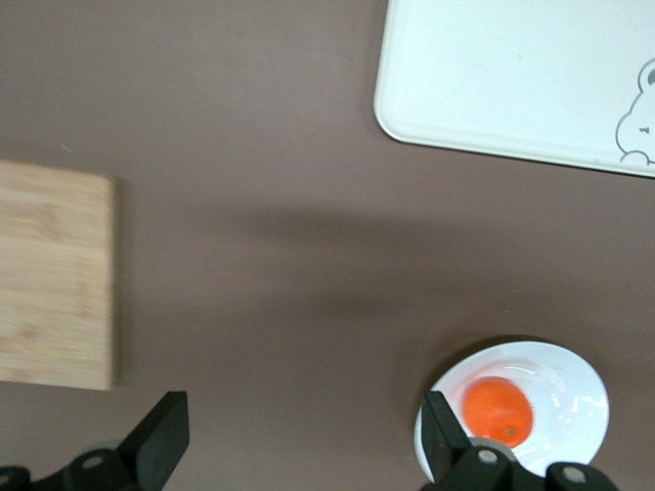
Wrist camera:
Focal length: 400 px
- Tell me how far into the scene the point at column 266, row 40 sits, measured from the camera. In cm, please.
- 36.7 centimeters.
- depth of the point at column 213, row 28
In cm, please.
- The point at column 213, row 28 sits about 36.2 centimeters away.
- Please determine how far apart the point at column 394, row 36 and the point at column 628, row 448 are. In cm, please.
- About 57.5 centimeters.
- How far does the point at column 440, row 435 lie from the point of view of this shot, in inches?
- Somewhere near 4.8 inches.
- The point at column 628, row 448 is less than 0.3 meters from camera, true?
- no
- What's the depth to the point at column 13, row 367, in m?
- Roughly 0.429 meters from the viewpoint.
